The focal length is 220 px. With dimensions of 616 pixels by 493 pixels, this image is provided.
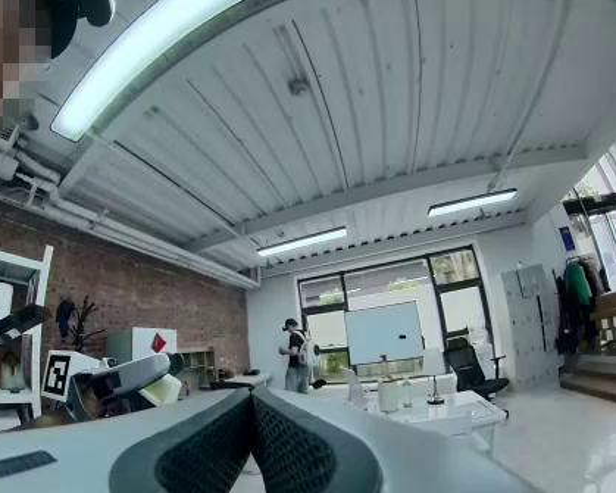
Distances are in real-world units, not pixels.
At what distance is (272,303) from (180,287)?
2.148 metres

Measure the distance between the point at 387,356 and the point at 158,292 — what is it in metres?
3.596

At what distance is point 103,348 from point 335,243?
3804 mm

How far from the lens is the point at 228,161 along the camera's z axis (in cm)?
190.5

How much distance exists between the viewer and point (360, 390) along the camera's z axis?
221.4cm

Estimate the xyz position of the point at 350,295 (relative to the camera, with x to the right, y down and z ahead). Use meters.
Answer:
(0.884, 0.963, 4.535)

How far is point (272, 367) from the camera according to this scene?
4.049m

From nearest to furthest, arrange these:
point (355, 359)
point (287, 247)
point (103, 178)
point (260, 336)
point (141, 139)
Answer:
point (141, 139) → point (103, 178) → point (287, 247) → point (355, 359) → point (260, 336)

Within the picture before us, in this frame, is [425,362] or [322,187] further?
[322,187]

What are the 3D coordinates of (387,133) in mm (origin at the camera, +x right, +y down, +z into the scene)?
(727, -1000, 1952)

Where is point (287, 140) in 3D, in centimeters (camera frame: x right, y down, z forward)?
(-14.5, -90.5, 185.8)

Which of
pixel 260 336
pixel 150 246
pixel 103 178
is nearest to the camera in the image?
pixel 103 178

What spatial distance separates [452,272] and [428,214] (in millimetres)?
2186

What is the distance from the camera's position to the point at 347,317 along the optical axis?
3737 millimetres

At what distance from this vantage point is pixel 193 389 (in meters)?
2.377

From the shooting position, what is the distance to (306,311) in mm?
4607

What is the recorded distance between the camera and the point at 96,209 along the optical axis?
1.844 metres

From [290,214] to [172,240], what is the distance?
1822 millimetres

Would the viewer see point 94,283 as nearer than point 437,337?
Yes

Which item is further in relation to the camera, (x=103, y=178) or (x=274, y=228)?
(x=274, y=228)

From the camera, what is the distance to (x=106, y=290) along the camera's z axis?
1694 mm

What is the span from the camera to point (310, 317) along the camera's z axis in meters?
4.553

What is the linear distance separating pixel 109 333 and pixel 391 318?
3.957m
